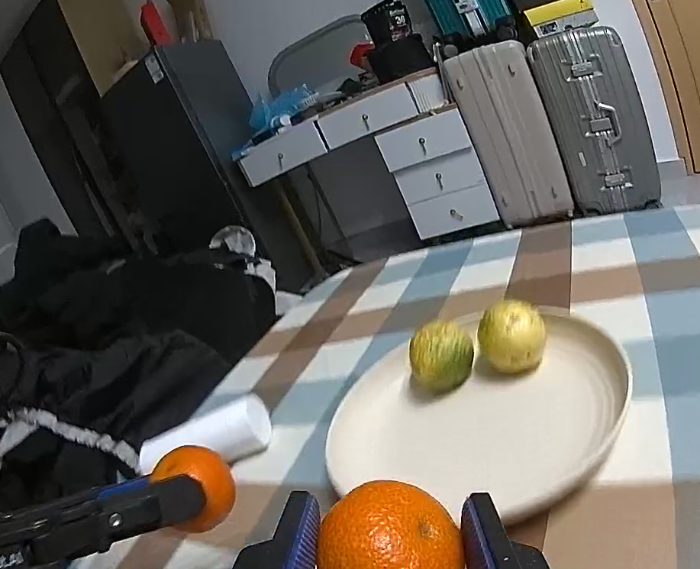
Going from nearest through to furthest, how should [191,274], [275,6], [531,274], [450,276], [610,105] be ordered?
[531,274]
[450,276]
[191,274]
[610,105]
[275,6]

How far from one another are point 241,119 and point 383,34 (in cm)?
97.8

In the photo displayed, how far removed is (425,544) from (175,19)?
3121 millimetres

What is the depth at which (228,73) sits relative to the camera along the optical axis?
2473mm

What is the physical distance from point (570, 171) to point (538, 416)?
1.85 meters

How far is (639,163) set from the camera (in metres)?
1.78

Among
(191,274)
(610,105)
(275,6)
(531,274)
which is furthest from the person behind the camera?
(275,6)

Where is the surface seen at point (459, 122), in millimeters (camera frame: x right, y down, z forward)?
(443, -709, 1895)

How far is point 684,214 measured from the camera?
0.45 metres

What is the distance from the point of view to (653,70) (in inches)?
77.40

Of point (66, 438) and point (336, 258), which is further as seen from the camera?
point (336, 258)

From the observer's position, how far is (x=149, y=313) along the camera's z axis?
83.8 cm

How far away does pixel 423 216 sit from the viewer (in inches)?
84.77

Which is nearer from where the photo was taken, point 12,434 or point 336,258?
point 12,434

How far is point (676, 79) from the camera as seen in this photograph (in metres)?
1.93

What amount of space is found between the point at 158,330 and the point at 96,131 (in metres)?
2.38

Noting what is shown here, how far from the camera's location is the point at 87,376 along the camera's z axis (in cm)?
70.7

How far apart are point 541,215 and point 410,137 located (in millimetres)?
657

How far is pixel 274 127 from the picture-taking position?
2.15 metres

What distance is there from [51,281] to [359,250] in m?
2.02

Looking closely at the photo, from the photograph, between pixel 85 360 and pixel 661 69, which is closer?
pixel 85 360

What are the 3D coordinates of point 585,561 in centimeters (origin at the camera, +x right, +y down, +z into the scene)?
(11.1, 12.5, 17.0)

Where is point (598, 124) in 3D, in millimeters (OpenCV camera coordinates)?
(1042, -759, 1778)
